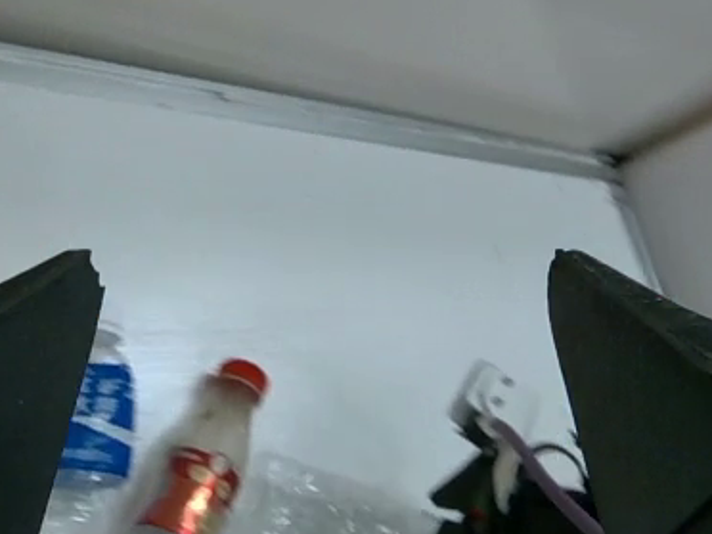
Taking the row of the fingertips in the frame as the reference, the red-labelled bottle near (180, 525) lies below it.
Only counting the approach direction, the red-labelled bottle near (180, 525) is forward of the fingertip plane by 4.2 cm.
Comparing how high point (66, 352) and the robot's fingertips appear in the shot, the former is lower.
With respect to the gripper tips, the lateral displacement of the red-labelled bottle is 9.6 cm left.
